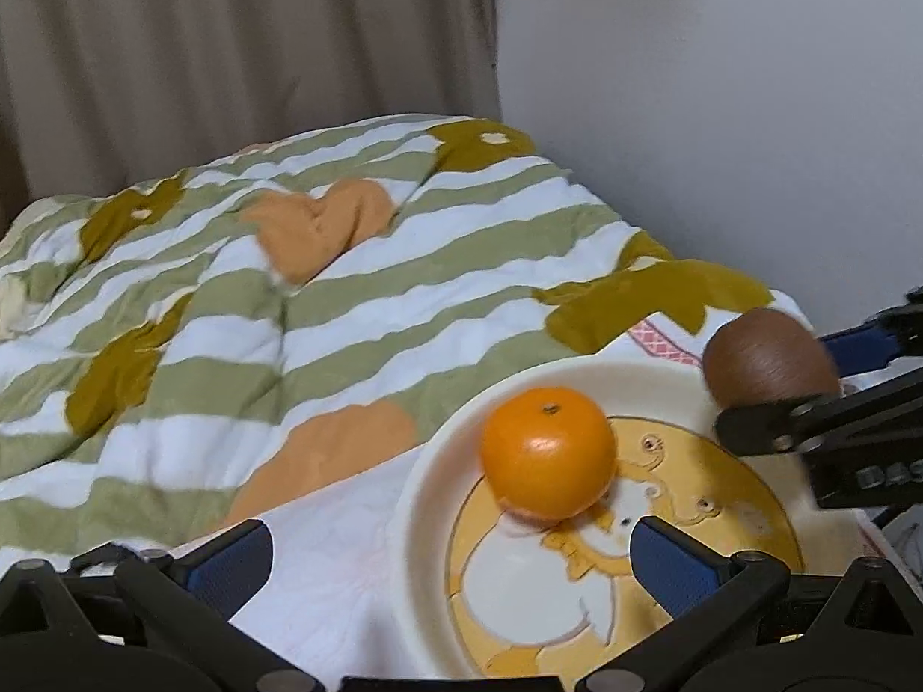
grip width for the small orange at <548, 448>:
0.055 meters.
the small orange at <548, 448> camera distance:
0.217 meters.
